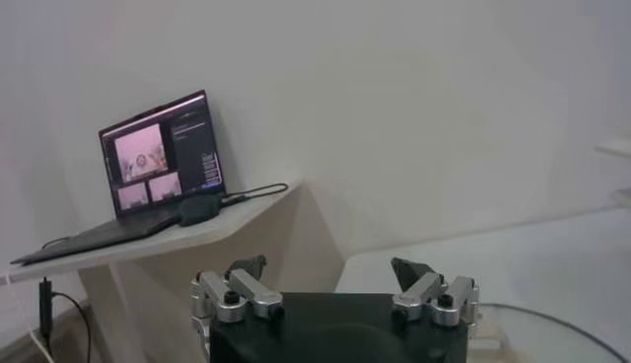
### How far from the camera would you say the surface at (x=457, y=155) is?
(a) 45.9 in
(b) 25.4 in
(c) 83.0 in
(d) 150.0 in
b

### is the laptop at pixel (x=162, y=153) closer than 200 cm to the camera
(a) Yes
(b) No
a

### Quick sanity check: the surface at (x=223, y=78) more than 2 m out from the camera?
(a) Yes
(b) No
b

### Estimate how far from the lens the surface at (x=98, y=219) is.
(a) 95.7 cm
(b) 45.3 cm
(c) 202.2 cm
a

